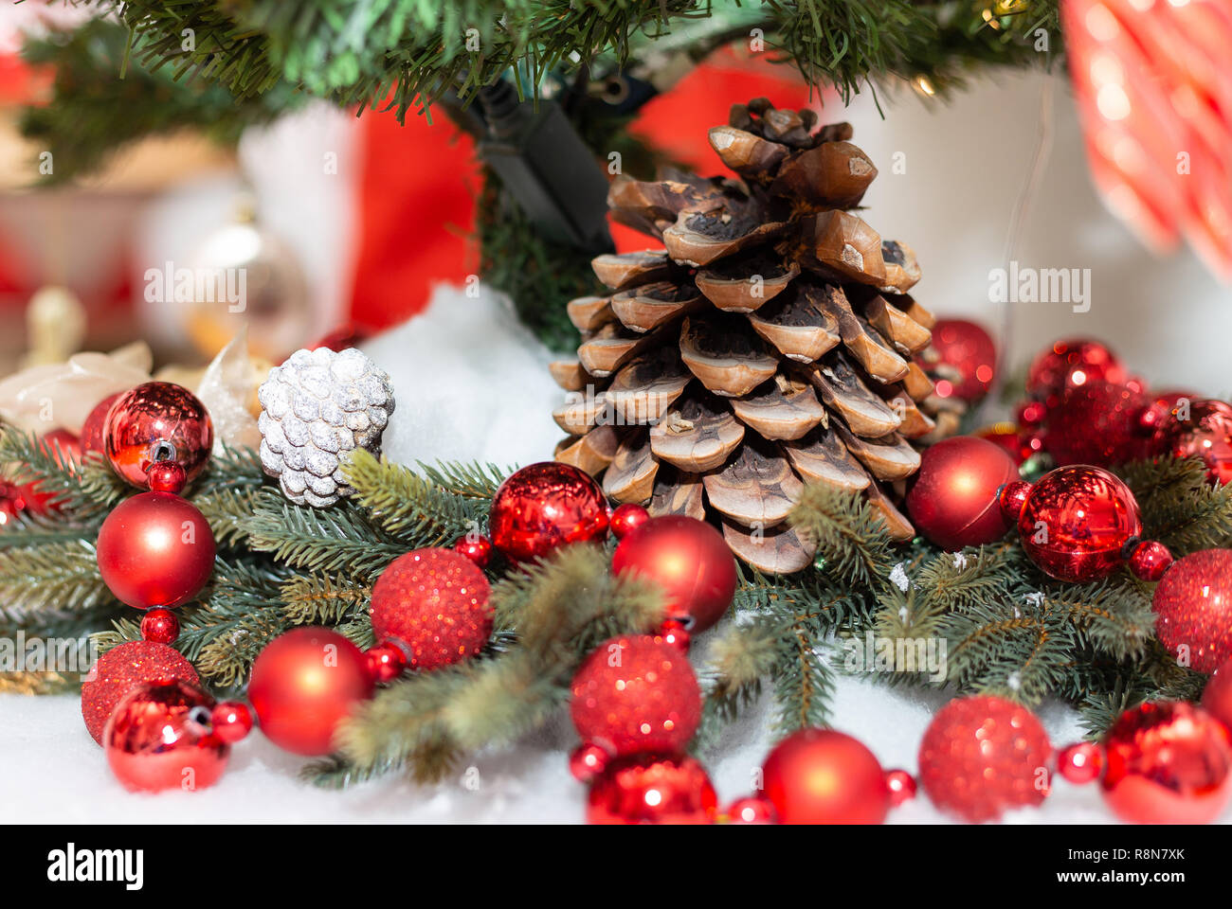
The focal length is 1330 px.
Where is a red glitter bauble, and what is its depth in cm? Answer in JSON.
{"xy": [985, 757], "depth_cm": 29.3}
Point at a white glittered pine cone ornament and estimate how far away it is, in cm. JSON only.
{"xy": [320, 420], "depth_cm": 35.4}
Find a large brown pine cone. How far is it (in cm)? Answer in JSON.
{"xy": [751, 343], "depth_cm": 35.9}
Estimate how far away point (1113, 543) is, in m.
0.33
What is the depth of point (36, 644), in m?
0.40
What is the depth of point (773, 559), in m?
0.35
